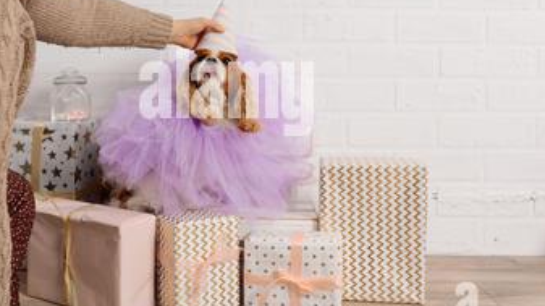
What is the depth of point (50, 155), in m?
1.613
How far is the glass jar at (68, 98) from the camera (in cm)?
184.1
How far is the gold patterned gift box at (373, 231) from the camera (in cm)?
150.1
